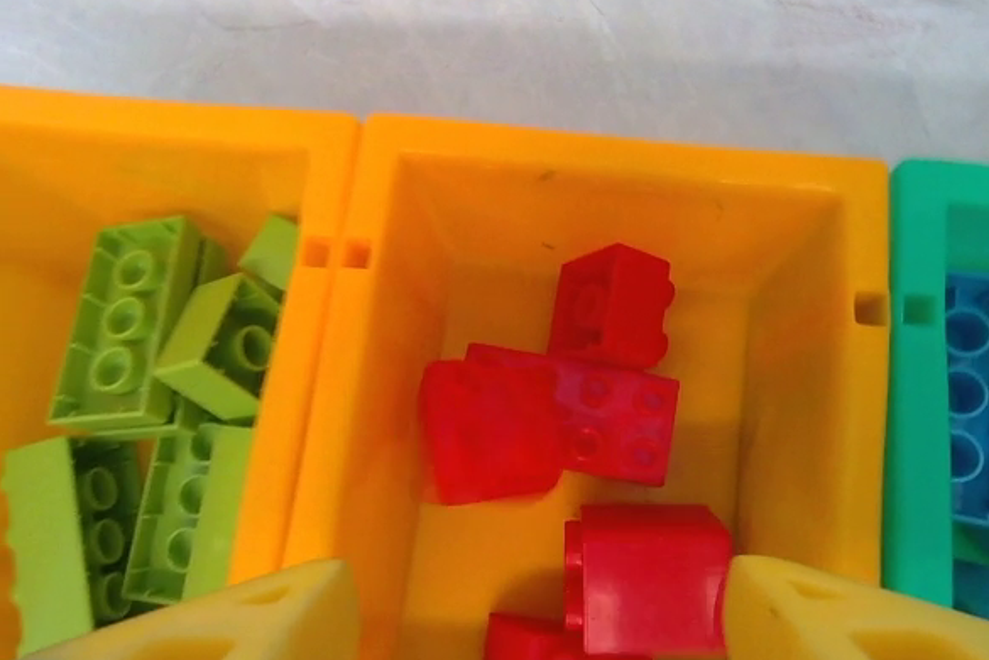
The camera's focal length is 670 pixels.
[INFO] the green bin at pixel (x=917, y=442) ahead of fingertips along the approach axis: 4.4 cm.
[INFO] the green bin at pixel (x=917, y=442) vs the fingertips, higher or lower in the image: Higher.
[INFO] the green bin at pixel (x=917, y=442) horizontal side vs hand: Right.
